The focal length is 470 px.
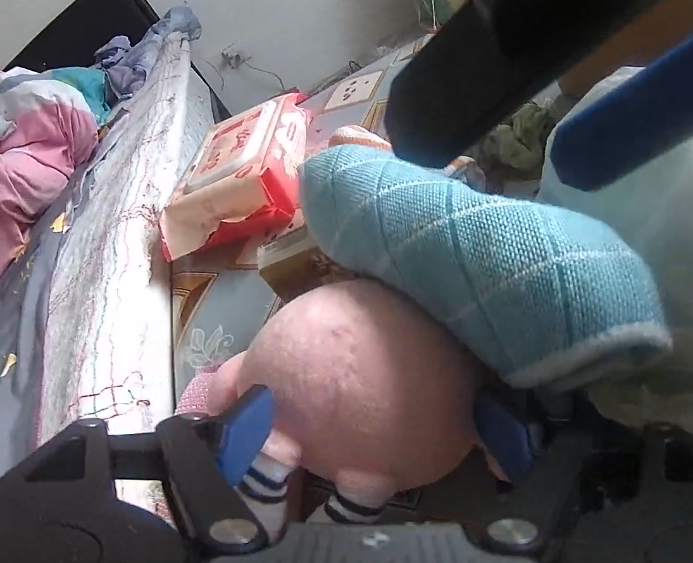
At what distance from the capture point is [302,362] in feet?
0.53

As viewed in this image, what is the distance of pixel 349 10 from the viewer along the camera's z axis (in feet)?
5.66

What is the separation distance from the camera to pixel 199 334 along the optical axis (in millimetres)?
341

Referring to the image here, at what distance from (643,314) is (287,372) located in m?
0.12

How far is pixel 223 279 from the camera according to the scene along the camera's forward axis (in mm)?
372

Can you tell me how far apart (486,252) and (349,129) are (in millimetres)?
219

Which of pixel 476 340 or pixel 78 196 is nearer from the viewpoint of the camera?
pixel 476 340

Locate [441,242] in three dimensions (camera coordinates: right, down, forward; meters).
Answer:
(0.030, -0.012, 0.146)

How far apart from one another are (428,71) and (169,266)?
40.7cm

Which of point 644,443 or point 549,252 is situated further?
point 549,252

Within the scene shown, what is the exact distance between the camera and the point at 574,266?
0.388ft

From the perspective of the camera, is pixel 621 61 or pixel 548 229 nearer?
pixel 548 229

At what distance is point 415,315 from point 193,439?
3.56 inches

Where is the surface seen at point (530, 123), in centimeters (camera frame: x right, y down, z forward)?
(11.6, -10.2, 27.4)

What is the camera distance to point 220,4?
62.02 inches

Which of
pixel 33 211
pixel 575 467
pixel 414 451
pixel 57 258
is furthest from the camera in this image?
pixel 33 211

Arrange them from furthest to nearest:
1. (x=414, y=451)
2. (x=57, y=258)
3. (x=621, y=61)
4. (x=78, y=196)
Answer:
(x=78, y=196) → (x=57, y=258) → (x=621, y=61) → (x=414, y=451)

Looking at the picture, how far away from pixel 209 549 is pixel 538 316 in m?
0.10

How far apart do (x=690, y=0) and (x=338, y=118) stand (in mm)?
356

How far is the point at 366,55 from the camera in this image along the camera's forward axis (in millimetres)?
1807

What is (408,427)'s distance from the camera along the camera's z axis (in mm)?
146

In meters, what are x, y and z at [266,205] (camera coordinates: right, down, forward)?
(-0.062, -0.057, 0.354)

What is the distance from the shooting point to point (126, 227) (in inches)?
16.44
